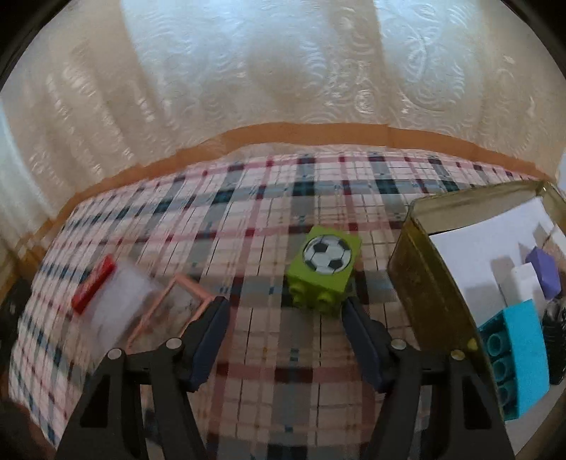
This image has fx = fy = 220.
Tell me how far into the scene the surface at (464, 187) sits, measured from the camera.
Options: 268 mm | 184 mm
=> 184 mm
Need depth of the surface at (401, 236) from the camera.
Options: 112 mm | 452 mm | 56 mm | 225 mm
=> 112 mm
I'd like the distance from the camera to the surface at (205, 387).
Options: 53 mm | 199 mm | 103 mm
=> 103 mm
